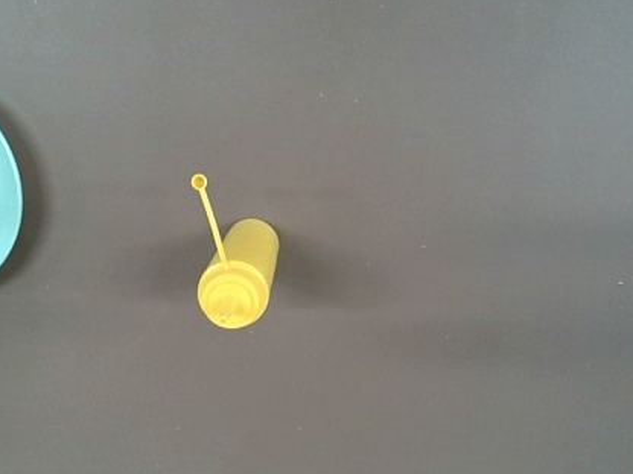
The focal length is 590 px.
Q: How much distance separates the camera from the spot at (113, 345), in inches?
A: About 21.3 in
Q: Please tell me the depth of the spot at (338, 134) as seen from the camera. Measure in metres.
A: About 0.499 m
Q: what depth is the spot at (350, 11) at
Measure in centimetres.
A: About 47.9 cm
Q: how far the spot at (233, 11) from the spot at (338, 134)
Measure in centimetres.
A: About 12.8 cm
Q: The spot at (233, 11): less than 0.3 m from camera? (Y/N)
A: N
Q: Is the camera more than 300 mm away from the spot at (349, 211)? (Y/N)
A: Y
